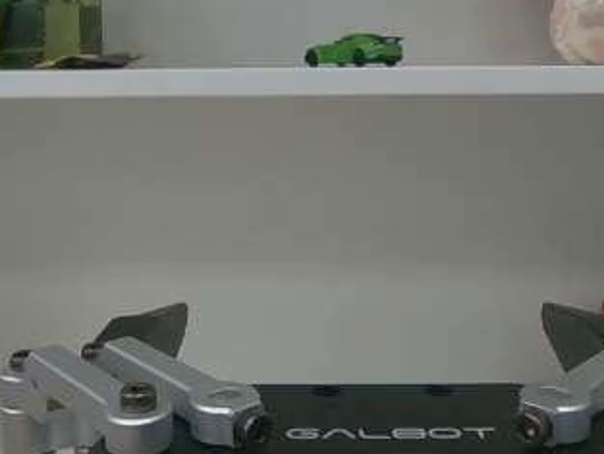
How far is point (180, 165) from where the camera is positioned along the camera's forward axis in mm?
759

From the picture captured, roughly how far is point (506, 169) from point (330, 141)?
17.5 cm

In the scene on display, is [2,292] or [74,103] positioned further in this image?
[2,292]

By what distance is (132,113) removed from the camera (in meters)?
0.751

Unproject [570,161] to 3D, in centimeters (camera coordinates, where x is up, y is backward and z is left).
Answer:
(6.5, -73.3, -26.4)

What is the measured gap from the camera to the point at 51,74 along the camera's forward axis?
1.664 feet

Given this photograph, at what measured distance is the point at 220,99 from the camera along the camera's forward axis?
2.432ft

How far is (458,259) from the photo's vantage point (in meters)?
0.761

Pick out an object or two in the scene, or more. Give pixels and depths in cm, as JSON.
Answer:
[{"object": "tiny green toy car", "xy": [354, 49], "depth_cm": 54.5}]

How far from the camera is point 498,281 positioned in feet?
2.503

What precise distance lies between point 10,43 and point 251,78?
0.245m

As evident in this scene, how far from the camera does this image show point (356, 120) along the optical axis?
73.7 centimetres

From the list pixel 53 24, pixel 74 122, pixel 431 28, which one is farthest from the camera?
pixel 74 122

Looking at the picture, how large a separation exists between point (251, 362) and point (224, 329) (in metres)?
0.044

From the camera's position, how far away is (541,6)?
69.8 cm

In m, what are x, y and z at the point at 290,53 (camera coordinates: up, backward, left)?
(0.169, -0.725, 0.011)

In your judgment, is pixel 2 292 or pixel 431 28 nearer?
pixel 431 28

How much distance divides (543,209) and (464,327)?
14.3 cm
